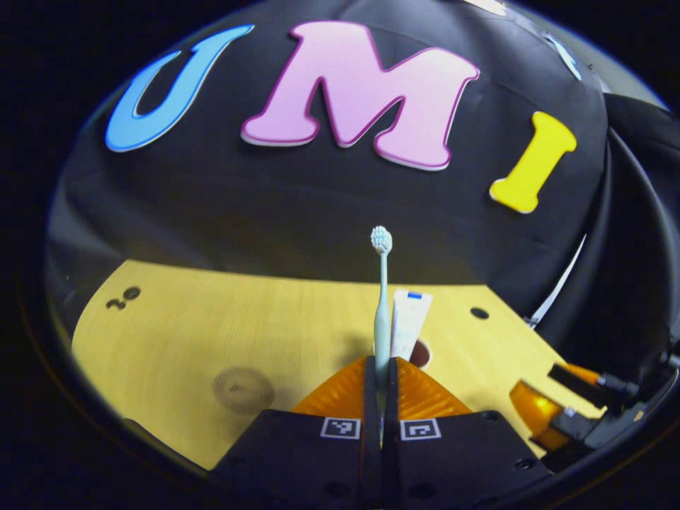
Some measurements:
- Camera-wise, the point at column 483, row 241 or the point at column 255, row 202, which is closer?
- the point at column 255, row 202
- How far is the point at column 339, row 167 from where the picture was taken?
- 349 mm
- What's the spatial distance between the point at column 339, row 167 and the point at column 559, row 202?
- 593 mm
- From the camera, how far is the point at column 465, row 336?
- 415 mm
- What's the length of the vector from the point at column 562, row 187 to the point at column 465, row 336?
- 527 mm
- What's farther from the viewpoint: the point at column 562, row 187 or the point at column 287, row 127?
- the point at column 562, row 187
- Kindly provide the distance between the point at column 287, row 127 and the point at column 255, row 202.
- 152 mm
